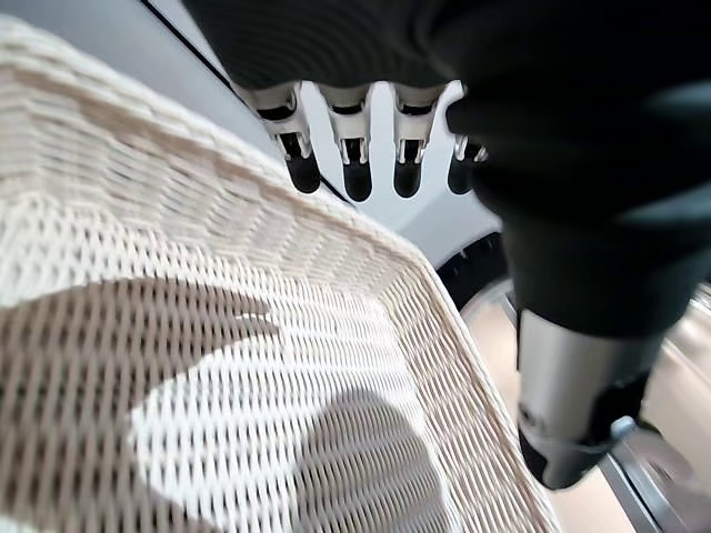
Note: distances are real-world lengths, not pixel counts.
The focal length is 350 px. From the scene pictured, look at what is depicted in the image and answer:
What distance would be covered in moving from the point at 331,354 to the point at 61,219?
162mm

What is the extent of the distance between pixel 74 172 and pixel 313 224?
0.12 m

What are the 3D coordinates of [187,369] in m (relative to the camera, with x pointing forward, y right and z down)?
(0.162, -0.082, 0.038)

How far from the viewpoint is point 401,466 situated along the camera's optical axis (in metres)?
0.24

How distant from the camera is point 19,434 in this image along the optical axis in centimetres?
10.9

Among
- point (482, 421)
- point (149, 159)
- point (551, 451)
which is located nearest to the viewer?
point (551, 451)

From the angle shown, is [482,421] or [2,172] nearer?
[2,172]

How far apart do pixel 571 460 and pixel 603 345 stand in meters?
0.04

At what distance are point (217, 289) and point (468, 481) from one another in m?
0.22

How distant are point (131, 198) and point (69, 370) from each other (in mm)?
88

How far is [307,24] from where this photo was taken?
0.202 ft

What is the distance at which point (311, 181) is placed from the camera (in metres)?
0.14

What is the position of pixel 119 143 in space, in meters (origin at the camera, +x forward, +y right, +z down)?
(0.156, -0.109, -0.064)

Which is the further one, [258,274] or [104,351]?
[258,274]

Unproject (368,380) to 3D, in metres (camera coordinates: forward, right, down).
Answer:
(0.258, 0.003, 0.070)

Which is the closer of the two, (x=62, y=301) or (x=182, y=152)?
(x=62, y=301)

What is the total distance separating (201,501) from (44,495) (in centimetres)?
5.1

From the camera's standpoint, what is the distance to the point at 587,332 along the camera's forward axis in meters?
0.06

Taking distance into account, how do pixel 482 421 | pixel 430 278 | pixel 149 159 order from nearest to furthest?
pixel 149 159 < pixel 482 421 < pixel 430 278

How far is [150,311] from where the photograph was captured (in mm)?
162

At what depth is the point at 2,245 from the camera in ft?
0.43

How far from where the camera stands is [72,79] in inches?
5.29

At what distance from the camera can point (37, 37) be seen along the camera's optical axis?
122 mm
